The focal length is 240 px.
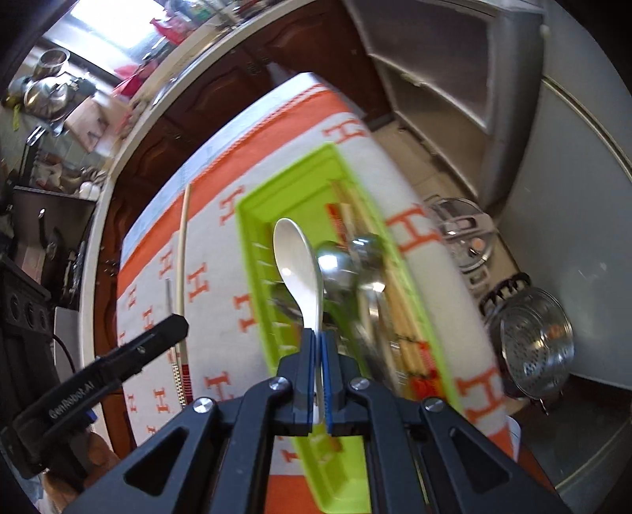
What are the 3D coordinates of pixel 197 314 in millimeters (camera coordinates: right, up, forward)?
(-159, -56, 292)

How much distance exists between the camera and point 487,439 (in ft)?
0.15

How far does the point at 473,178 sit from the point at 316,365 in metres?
0.79

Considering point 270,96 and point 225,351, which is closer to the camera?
point 225,351

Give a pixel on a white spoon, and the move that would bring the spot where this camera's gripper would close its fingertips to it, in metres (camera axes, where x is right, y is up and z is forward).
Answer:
(296,257), offset (-0.014, 0.046, 0.022)

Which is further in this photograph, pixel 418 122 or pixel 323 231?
pixel 418 122

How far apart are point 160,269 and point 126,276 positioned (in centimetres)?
20.9

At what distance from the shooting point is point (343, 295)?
0.18m

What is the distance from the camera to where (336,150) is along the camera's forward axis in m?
0.19

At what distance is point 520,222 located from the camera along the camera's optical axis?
1.534 feet

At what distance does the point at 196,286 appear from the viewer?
305mm

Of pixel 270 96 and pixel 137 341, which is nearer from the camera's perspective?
pixel 137 341

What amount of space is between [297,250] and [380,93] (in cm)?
105.4

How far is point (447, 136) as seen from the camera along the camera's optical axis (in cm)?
60.4

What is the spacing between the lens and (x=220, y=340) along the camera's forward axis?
26.2cm

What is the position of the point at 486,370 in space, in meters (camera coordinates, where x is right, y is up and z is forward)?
(0.129, -0.075, 0.140)

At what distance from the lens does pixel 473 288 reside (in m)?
0.62

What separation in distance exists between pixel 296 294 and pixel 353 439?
13.7 centimetres
